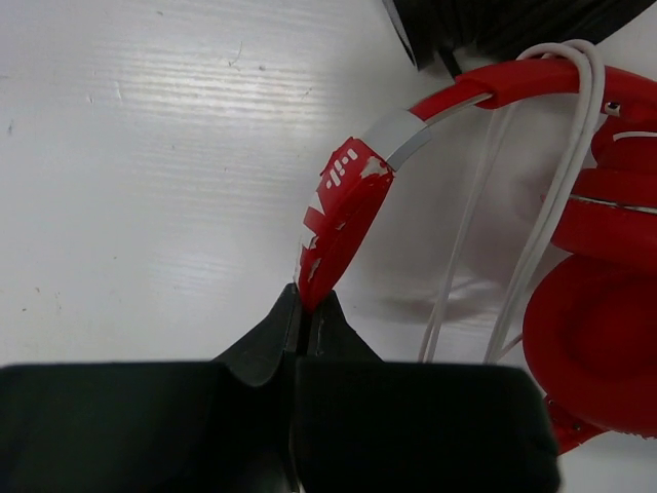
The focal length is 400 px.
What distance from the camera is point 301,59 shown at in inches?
7.89

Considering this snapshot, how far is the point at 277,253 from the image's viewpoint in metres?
0.236

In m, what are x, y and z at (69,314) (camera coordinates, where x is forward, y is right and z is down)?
(0.256, -0.166, 0.041)

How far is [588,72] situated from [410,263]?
0.138 m

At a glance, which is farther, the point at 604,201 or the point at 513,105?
the point at 513,105

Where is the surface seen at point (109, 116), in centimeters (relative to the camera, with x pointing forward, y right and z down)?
(21.3, -11.7, -7.1)

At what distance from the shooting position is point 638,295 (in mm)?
159

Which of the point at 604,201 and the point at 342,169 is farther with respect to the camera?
the point at 604,201

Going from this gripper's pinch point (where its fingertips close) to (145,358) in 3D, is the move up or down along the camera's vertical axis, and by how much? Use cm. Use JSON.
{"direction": "down", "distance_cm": 5.5}

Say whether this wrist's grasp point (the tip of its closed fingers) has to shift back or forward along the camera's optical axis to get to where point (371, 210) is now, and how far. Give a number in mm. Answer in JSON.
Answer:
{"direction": "back", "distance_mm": 36}

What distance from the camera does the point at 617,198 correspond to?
0.144 m

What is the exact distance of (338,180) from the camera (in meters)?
0.112

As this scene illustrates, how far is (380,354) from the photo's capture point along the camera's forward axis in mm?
259

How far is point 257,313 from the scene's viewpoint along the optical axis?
0.251 meters

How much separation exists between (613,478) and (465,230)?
0.224 metres

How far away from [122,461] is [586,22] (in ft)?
0.599

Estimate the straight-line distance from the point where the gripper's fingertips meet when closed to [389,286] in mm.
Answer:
101

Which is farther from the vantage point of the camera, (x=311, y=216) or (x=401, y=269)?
(x=401, y=269)

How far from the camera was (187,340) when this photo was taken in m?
0.259

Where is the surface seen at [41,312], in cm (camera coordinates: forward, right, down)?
(25.6, -18.4, 4.0)

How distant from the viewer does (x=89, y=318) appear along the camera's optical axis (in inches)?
10.10

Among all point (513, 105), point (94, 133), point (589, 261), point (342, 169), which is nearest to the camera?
point (342, 169)

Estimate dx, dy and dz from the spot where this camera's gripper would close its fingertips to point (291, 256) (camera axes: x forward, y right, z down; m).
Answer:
(0.087, -0.016, -0.013)

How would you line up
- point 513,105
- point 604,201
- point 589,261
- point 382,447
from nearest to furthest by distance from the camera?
1. point 382,447
2. point 604,201
3. point 589,261
4. point 513,105

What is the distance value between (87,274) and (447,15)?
0.238 metres

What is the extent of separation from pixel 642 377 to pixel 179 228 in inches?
9.08

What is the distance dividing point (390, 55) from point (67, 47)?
0.536 feet
